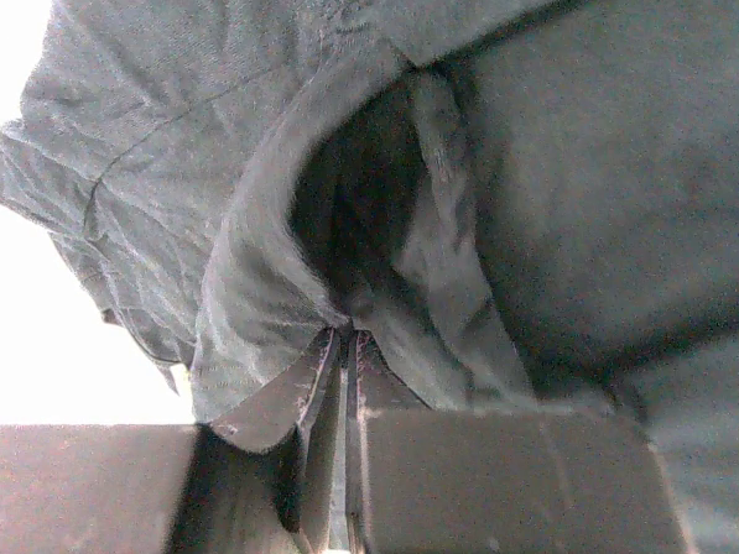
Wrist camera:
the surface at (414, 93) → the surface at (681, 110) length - 5.7 centimetres
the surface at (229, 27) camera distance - 13.5 centimetres
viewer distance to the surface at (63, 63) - 17.6 centimetres
